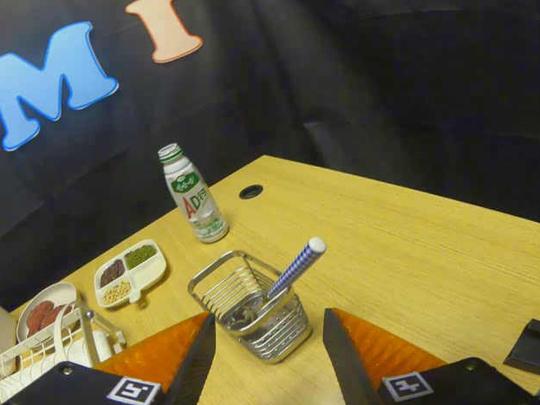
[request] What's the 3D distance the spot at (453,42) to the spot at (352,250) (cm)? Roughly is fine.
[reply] approximately 57 cm
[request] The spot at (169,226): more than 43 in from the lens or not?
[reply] no
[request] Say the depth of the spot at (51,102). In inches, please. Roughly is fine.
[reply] approximately 21 in
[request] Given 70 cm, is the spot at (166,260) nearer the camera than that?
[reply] yes
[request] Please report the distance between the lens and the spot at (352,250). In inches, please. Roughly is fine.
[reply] approximately 15 in
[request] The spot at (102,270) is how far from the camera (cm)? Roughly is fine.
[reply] approximately 51 cm
